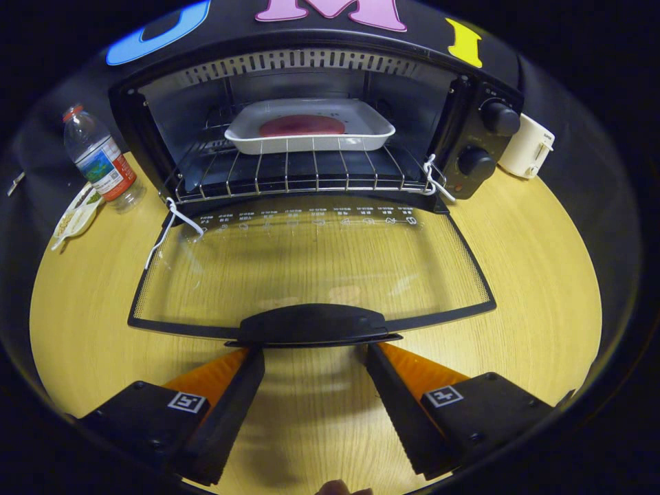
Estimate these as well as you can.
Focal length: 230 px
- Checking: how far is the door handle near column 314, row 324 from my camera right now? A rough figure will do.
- Roughly 0.13 m
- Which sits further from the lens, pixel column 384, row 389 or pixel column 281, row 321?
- Pixel column 281, row 321
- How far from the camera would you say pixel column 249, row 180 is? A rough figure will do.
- Roughly 0.18 m
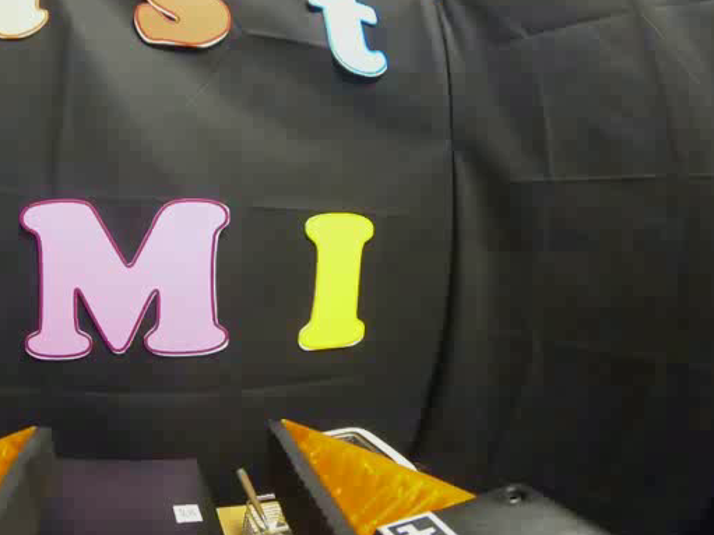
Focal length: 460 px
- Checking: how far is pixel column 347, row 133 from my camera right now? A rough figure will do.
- Roughly 0.94 m
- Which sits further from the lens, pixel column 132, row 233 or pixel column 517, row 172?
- Pixel column 517, row 172
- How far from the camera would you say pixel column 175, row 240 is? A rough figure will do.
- Roughly 0.73 m
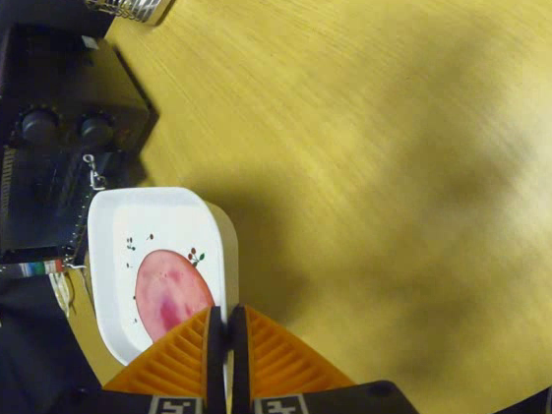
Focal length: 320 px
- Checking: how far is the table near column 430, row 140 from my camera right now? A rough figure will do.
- Roughly 0.19 m
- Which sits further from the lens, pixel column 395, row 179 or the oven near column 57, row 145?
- The oven near column 57, row 145
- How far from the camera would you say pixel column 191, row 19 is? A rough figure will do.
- Roughly 0.29 m
